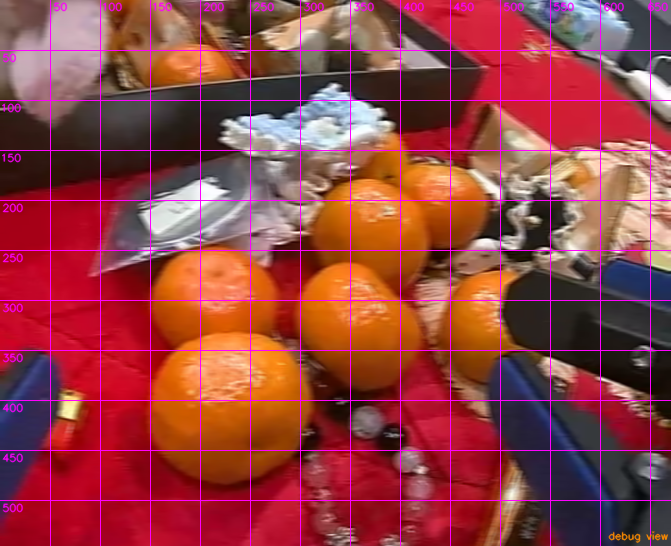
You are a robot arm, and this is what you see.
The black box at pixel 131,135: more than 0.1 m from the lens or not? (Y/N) Y
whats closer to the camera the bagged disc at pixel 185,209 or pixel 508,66 It's the bagged disc at pixel 185,209.
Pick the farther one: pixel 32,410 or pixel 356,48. pixel 356,48
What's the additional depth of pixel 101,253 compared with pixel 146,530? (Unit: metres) Just about 0.045 m.
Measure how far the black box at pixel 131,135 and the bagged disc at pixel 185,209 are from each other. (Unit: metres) My estimate is 0.047 m.
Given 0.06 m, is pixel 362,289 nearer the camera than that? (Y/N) N
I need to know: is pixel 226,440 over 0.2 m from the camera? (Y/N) N
